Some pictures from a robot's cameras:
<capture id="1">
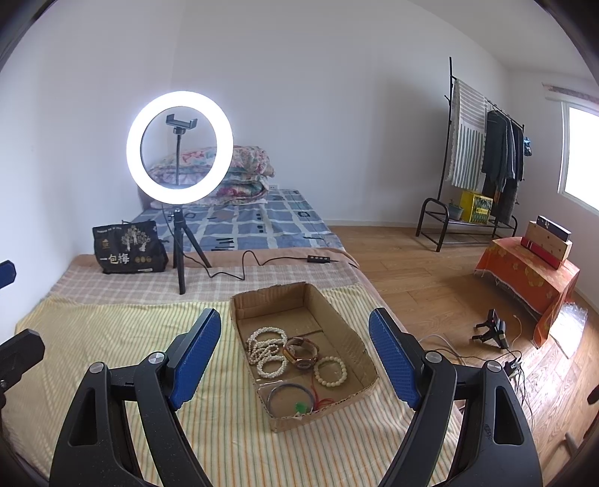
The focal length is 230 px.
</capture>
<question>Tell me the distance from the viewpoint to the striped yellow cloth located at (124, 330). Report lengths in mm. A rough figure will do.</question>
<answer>361 millimetres</answer>
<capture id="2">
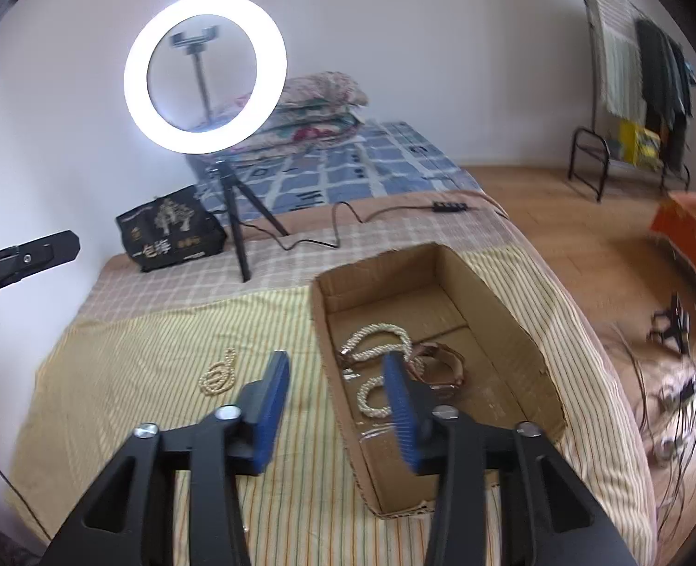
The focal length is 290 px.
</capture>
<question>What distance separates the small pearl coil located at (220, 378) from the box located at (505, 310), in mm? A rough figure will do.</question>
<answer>319 millimetres</answer>
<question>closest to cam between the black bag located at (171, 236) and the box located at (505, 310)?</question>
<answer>the box</answer>
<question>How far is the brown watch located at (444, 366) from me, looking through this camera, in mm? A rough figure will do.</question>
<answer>270 millimetres</answer>
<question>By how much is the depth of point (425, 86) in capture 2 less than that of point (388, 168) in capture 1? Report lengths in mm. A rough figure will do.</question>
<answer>526 millimetres</answer>
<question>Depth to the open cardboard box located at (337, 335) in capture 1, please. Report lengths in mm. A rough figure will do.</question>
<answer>385 millimetres</answer>
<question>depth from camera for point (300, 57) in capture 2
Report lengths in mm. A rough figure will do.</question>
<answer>1160 millimetres</answer>
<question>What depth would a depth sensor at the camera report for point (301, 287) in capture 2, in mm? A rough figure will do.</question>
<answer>401 millimetres</answer>
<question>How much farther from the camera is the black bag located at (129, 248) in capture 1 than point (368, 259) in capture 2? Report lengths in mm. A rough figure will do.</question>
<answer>201 millimetres</answer>
